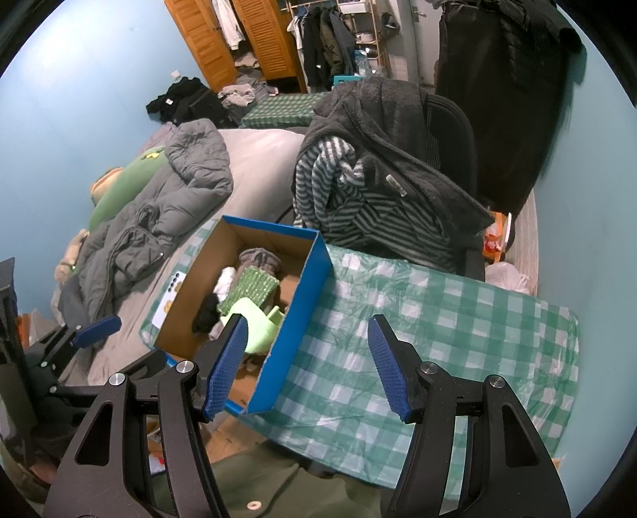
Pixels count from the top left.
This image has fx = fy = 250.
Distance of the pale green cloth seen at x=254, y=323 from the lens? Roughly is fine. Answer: 381 mm
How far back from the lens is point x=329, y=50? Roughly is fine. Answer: 1504 mm
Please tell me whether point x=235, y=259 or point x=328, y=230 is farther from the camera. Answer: Point x=328, y=230
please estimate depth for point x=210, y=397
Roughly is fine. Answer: 75 mm
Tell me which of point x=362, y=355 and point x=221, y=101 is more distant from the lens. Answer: Point x=221, y=101
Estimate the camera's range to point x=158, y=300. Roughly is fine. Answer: 560 mm
